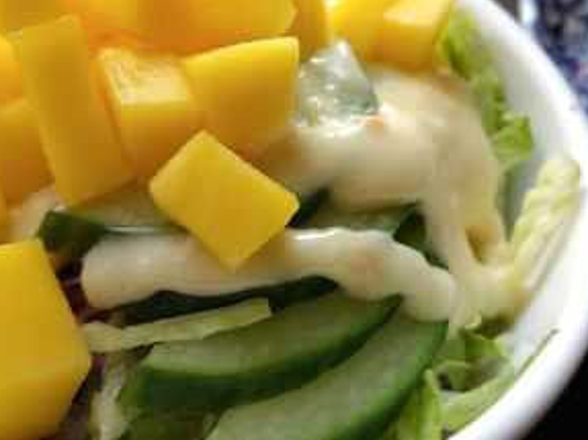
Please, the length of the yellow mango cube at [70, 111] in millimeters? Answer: 26
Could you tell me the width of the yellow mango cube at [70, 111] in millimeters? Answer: 11
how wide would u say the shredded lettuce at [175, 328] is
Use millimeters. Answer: 3
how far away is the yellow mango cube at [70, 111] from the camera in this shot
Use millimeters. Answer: 207
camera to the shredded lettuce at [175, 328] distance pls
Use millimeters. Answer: 209
